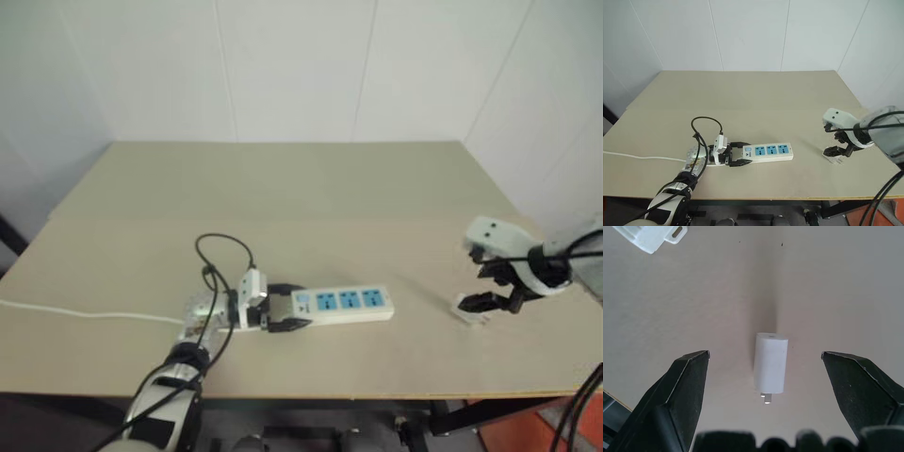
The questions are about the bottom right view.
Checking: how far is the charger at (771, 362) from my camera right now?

From the viewpoint of this photo, the charger at (771, 362) is 15.2 centimetres away.

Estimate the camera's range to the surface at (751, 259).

The distance from the camera to the surface at (751, 259) is 16.6 centimetres.

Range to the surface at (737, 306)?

The camera is separated from the surface at (737, 306) by 17.1 centimetres.

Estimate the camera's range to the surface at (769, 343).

The camera is separated from the surface at (769, 343) by 14.9 centimetres.

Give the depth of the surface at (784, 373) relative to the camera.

The camera is separated from the surface at (784, 373) by 15.6 centimetres.

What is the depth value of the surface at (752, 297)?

Measured from the camera, the surface at (752, 297) is 17.1 centimetres away.

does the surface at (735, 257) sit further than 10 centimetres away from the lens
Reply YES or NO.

YES

